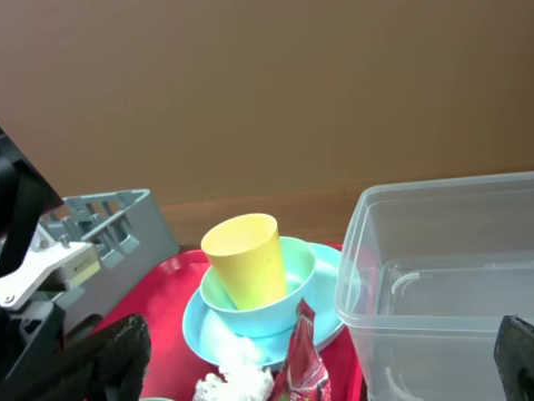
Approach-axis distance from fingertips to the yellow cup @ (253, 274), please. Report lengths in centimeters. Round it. Close to 20 centimeters.
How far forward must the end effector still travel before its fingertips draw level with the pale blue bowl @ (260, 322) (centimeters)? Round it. The pale blue bowl @ (260, 322) is 17 centimeters ahead.
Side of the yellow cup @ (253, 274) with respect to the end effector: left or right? Left!
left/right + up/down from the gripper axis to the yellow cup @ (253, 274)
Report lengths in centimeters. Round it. The sideways and vertical offset from the gripper's axis to the yellow cup @ (253, 274) is 7 centimeters left and 13 centimeters down.
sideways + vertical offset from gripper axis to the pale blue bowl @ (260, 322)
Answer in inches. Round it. To line the gripper up with the pale blue bowl @ (260, 322) in its own frame, it should move 2 inches left and 6 inches down.
